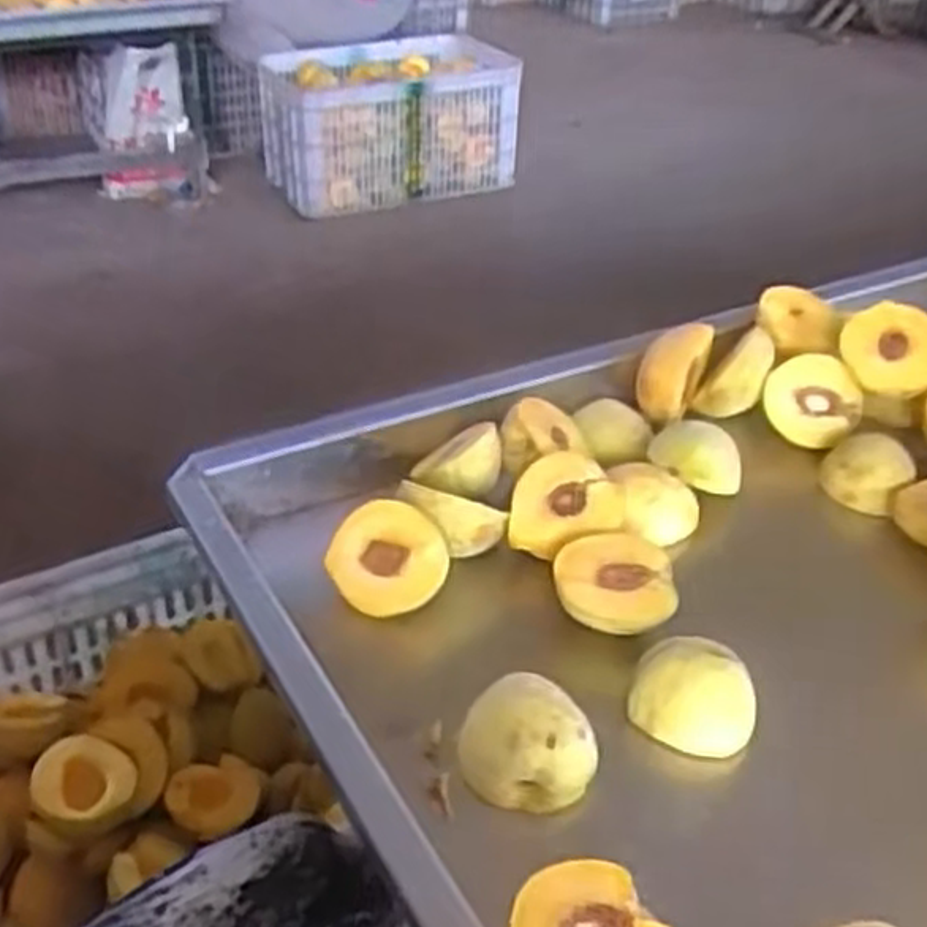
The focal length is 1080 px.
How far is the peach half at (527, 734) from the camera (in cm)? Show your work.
Edge pixels: (528, 671), (528, 814)
True size ≈ 7.0 cm
Size in pixels = 814 - 671 = 143 px
Distance = focal length · true size / size in pixels = 1080 · 7.0 / 143 = 52.9 cm
